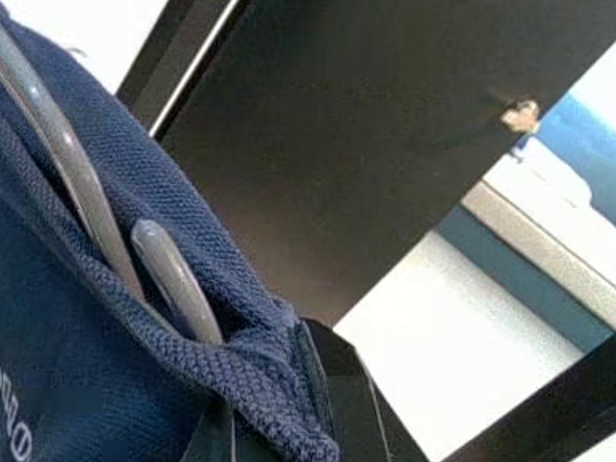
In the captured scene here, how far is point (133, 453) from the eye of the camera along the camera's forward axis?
0.095 meters

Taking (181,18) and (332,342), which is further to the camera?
(181,18)

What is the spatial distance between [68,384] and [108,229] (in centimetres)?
3.4

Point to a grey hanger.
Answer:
[56,131]

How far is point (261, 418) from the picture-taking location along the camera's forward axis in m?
0.075

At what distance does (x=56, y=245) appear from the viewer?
10.4 cm

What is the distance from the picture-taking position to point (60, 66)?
111 mm

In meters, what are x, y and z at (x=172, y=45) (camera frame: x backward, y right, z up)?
(-0.824, -0.177, 0.239)

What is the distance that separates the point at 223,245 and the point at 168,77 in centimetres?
81.1

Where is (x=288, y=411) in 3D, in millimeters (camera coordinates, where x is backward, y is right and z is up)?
(-77, -2, -22)

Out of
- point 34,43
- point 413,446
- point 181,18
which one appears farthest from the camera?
point 181,18

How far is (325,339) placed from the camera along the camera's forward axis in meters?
0.096

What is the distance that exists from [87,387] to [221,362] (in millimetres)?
36

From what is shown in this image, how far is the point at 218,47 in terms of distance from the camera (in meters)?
0.930

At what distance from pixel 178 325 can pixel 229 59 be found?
933 mm

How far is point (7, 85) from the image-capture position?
0.322ft

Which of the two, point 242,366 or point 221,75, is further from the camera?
point 221,75

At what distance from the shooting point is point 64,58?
0.112 m
